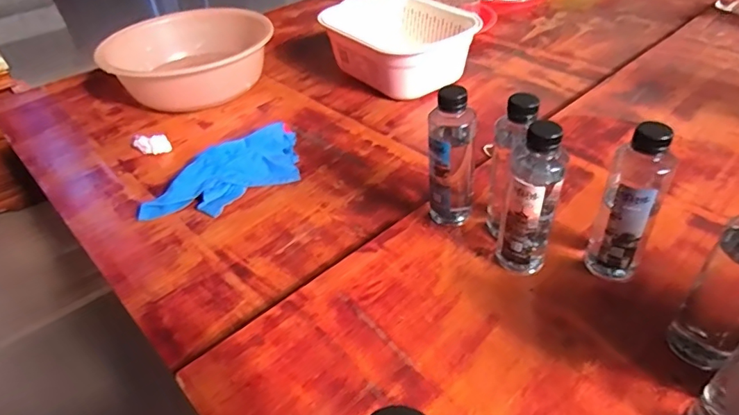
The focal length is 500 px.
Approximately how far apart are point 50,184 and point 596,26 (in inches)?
45.43

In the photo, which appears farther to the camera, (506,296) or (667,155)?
(506,296)

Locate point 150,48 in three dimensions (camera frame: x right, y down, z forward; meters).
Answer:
(-0.465, -0.339, 1.052)

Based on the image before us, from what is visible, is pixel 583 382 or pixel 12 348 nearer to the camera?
pixel 583 382

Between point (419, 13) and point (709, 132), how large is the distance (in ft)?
1.916

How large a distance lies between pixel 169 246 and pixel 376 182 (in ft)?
0.986

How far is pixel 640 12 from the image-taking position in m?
1.172

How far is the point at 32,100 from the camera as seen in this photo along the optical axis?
1.034 meters

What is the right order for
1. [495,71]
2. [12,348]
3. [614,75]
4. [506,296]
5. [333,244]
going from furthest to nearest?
1. [12,348]
2. [495,71]
3. [614,75]
4. [333,244]
5. [506,296]

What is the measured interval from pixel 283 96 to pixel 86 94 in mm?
432

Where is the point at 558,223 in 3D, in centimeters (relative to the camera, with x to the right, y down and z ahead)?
(23.6, 2.0, 61.9)

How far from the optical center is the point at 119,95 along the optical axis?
1.033 meters

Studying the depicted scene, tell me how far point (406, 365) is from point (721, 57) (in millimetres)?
886

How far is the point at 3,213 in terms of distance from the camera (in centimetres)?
160.6

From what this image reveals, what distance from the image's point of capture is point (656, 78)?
2.905 feet

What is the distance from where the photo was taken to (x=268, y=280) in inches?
23.69

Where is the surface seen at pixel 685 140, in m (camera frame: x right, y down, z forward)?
(0.471, -0.100, 0.737)

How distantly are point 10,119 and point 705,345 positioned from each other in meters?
1.177

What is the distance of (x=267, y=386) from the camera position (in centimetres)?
47.3

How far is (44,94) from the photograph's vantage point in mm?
1052

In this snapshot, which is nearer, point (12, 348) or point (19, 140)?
point (19, 140)

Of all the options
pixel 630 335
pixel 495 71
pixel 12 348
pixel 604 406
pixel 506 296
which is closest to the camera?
pixel 604 406

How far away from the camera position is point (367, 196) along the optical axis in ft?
2.348
